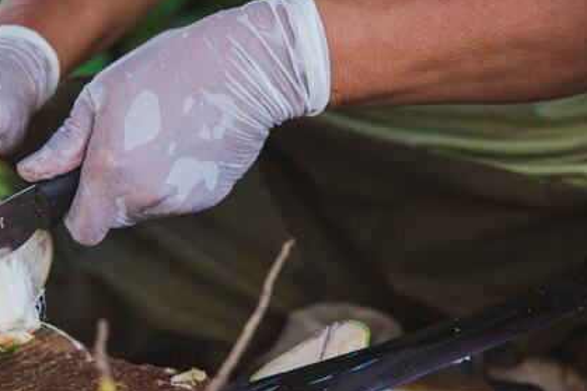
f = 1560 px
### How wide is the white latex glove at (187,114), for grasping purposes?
9.2 centimeters

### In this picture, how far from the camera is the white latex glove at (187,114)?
86.2 centimeters

